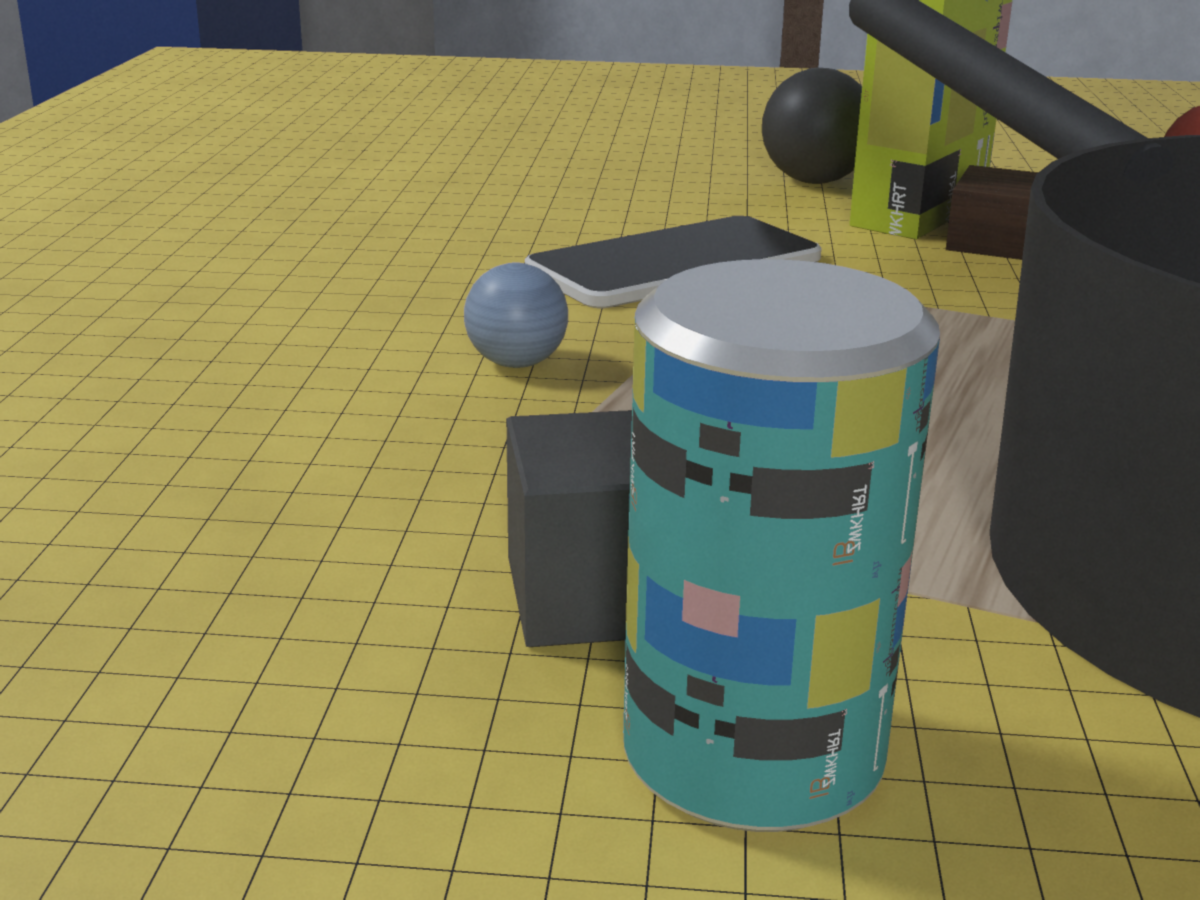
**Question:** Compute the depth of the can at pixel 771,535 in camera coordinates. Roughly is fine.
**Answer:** 12 in

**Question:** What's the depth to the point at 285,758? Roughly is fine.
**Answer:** 14 in

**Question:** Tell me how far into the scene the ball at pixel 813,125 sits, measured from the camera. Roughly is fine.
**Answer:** 32 in

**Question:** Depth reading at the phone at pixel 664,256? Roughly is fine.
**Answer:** 28 in

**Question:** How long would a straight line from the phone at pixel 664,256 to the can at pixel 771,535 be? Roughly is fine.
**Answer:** 16 in

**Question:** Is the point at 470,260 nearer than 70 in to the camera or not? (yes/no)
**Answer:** yes

